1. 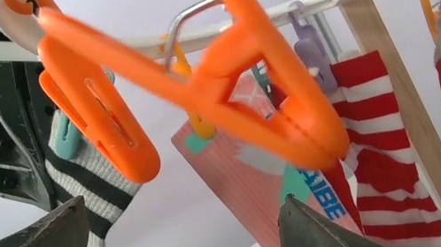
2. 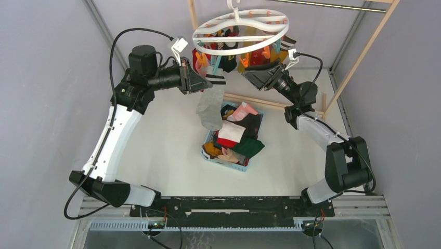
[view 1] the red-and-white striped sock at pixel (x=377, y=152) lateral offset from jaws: Right: 15.2 cm.
